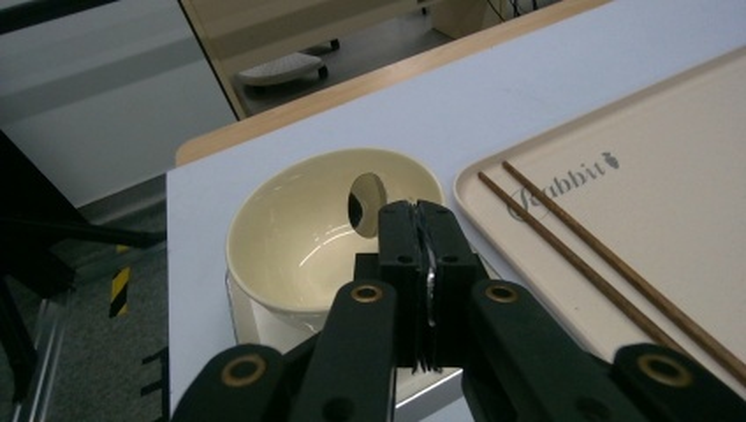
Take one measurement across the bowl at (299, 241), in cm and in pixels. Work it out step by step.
Real size ≈ 14.2 cm
Edges: (234, 315), (391, 151)
Size in pixels = √((391 - 234)² + (315 - 151)²) = 227 px
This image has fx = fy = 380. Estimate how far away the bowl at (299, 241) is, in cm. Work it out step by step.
Distance = focal length · real size / size in pixels = 380 · 14.2 / 227 = 23.8 cm
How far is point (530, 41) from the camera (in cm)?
45.8
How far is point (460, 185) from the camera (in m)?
0.293
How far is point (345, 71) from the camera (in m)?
1.881
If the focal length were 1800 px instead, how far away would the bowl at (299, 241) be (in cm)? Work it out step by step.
Distance = focal length · real size / size in pixels = 1800 · 14.2 / 227 = 112.6 cm
